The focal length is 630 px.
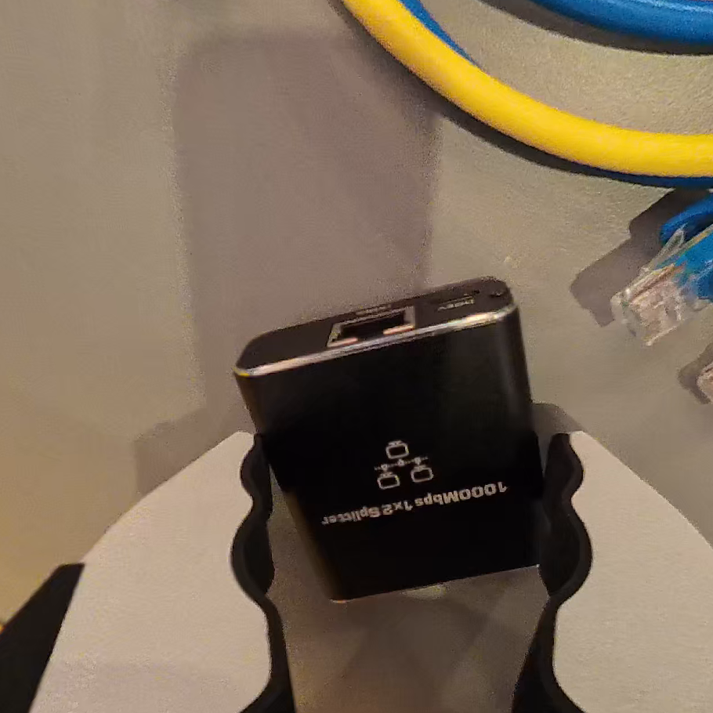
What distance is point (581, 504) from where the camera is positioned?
9.8 centimetres

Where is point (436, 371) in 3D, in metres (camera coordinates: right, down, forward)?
(0.015, 0.004, 0.117)

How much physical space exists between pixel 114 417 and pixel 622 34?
130mm

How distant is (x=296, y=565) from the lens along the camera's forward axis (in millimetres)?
164

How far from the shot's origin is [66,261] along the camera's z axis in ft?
0.485

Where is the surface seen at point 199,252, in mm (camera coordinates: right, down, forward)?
(-32, -19, 142)

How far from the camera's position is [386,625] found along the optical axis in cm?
16.6

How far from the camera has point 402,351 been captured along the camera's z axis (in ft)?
0.381

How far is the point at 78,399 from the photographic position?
0.159 meters

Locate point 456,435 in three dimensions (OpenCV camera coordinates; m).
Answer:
(0.020, 0.016, 0.120)

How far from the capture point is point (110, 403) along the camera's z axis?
0.158m

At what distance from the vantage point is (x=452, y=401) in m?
0.118

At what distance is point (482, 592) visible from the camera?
0.517ft

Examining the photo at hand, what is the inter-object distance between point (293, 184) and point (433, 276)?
32mm
